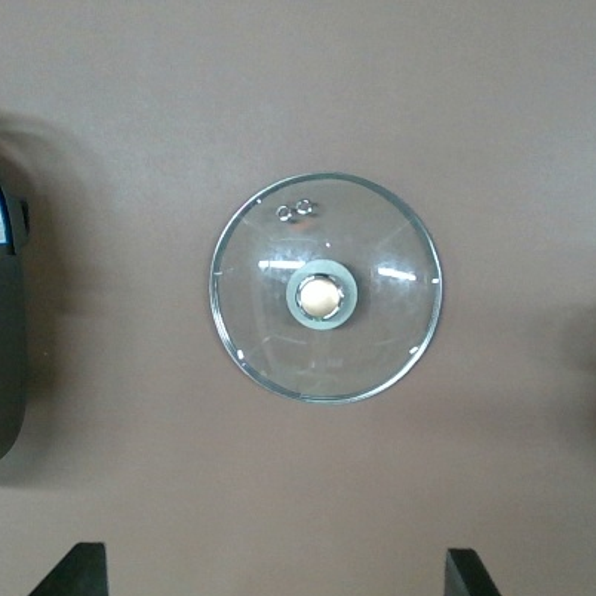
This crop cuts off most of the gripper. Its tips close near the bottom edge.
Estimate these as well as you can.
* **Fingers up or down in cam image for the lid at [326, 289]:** Up
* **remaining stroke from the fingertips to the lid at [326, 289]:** 39.0 cm
